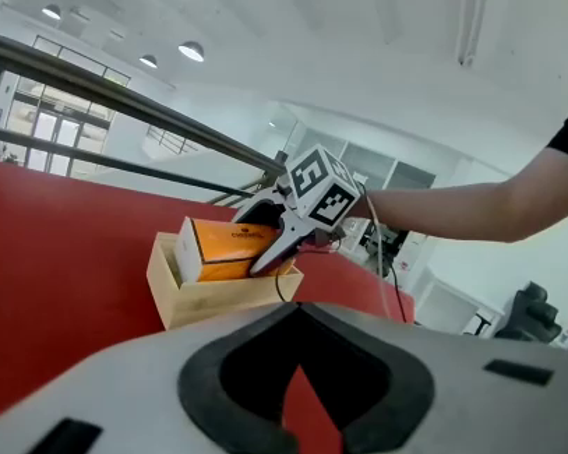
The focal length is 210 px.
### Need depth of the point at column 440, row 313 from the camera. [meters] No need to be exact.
1.8 metres

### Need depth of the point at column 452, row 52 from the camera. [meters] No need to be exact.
1.8 metres

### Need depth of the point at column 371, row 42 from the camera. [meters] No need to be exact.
2.4 metres

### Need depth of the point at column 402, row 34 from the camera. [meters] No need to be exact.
2.1 metres

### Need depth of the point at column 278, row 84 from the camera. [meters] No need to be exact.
3.4 metres

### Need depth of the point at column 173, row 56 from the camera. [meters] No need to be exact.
4.8 metres

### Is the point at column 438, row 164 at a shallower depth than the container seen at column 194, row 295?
no

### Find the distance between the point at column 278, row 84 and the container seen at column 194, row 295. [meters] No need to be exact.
4.1 metres

